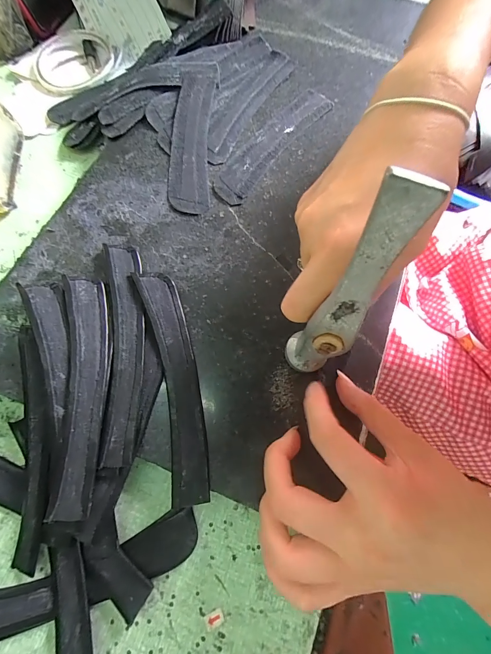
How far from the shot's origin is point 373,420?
19.8cm

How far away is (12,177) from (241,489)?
0.36 m

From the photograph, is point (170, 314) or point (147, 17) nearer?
point (170, 314)

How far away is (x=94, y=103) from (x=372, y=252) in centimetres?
35.0

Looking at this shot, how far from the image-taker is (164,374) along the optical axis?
0.22 meters

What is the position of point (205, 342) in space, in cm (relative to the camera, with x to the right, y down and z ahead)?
(-3.1, 1.1, 23.0)

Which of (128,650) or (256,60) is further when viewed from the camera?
(256,60)

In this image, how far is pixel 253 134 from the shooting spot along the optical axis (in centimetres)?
29.5

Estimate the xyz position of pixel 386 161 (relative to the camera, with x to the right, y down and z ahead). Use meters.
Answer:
(0.070, -0.083, 0.150)

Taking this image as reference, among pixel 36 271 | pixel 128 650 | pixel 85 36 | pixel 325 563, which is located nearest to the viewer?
pixel 325 563

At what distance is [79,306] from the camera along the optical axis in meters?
0.22

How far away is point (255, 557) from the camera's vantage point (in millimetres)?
210

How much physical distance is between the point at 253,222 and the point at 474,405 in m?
0.28

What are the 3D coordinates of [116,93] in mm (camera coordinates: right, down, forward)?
(-132, -238, 305)

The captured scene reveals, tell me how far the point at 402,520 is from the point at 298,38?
0.47 metres

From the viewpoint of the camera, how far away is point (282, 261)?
0.25 m

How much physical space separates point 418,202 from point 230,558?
0.769ft

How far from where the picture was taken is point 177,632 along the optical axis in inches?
7.71

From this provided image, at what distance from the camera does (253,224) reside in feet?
0.87

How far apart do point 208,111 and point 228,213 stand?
12.0cm

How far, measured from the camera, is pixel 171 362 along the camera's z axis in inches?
8.74

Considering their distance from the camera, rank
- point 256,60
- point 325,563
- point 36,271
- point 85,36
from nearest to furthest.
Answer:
1. point 325,563
2. point 36,271
3. point 256,60
4. point 85,36

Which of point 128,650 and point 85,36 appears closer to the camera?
point 128,650
